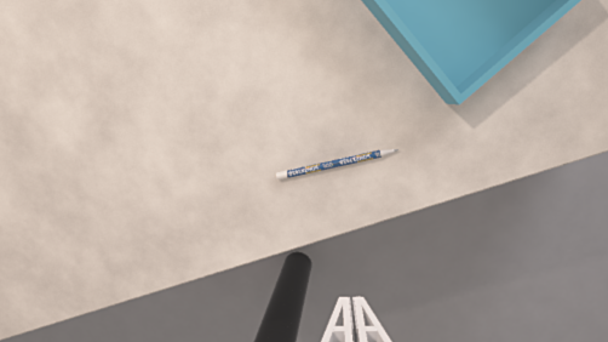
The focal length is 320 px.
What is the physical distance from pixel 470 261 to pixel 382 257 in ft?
0.899

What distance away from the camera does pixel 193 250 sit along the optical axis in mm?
364

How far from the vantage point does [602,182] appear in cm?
85.2

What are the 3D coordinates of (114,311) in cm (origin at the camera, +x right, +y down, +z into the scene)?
(-66.0, 49.5, 116.5)

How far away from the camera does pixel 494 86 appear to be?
28.6 centimetres

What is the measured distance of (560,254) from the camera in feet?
2.989

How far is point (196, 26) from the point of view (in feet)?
1.021

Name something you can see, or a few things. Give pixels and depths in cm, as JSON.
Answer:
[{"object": "pen", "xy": [333, 164], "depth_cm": 31.4}]

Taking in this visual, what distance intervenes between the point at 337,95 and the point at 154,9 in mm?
183

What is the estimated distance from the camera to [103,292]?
1.288ft

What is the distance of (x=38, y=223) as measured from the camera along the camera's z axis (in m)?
0.382

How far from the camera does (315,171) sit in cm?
31.9

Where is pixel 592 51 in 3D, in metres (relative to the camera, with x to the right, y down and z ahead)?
(0.254, -0.104, 0.269)
